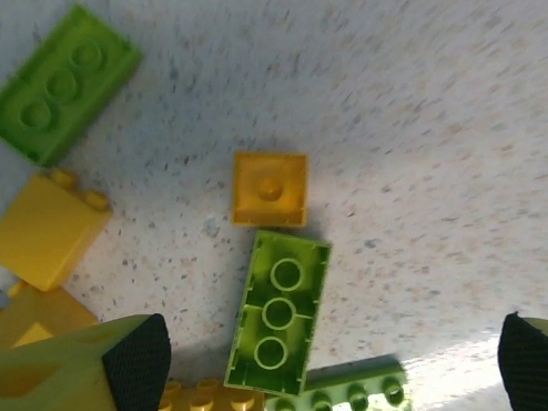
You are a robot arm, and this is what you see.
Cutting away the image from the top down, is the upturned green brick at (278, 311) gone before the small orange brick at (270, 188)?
no
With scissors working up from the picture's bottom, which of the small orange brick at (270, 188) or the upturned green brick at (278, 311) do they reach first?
the upturned green brick
